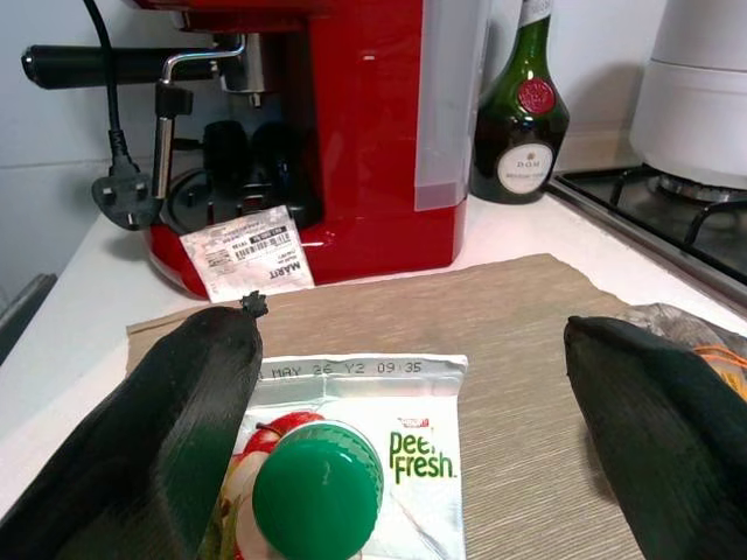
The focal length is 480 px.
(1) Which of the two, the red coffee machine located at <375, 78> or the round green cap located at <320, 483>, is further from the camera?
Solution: red coffee machine
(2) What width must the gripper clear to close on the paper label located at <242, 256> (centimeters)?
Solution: 5.1
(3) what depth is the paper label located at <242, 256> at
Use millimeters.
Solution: 330
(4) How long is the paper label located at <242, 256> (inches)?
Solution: 2.8
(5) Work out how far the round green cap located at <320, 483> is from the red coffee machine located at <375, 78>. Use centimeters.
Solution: 26.5
